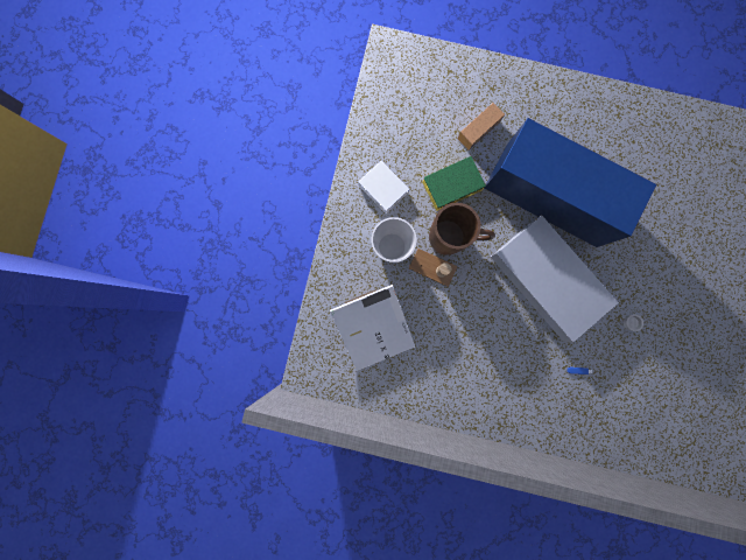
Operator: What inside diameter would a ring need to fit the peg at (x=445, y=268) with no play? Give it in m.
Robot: 0.02
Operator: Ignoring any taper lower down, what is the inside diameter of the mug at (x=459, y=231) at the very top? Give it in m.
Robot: 0.07
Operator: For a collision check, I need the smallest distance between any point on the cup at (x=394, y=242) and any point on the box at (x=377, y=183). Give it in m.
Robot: 0.04
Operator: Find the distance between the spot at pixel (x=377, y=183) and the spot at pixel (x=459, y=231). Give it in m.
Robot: 0.19
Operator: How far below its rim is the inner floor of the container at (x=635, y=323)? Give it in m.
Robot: 0.01
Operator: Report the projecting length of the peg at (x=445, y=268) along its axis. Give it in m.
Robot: 0.05
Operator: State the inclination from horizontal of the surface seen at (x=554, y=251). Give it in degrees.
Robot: 0
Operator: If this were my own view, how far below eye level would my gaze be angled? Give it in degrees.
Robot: 85
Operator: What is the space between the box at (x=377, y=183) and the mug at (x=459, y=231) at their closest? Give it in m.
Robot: 0.08
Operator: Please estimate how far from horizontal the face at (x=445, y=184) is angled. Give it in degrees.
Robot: 0
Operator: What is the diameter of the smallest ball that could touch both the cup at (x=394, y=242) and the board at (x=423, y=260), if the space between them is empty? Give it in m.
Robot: 0.02
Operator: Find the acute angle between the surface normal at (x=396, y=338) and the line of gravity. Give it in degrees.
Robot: 28
